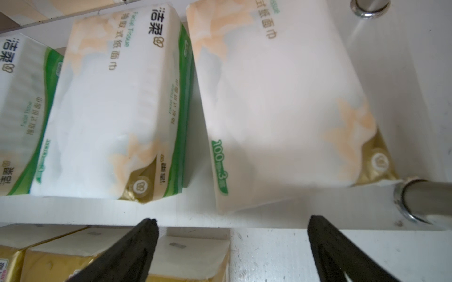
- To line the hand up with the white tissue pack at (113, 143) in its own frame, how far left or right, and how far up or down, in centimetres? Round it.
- You'd move 7 cm left and 4 cm up.
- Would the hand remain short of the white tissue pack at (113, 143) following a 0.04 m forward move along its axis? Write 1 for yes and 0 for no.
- 0
